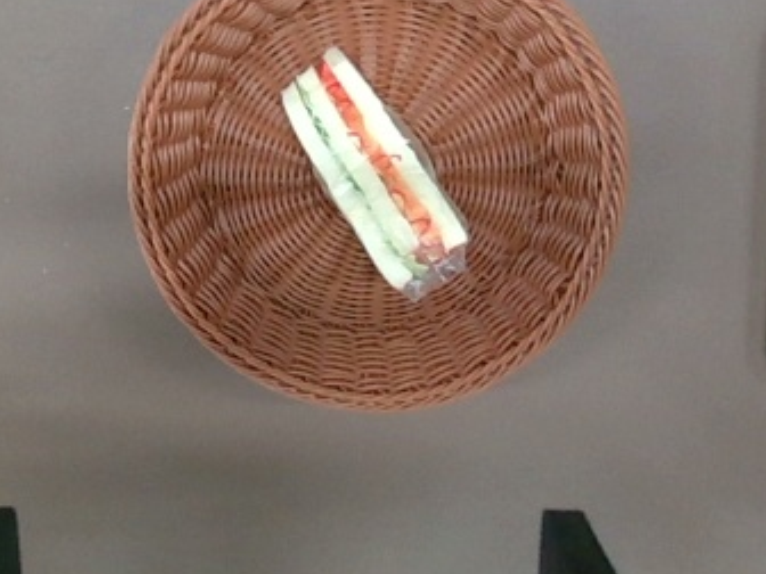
Of the sandwich seen at (377, 174) and the basket seen at (213, 253), the narrower object in reality is the sandwich.
Relative to the basket seen at (213, 253), the sandwich seen at (377, 174) is on the right in the image.
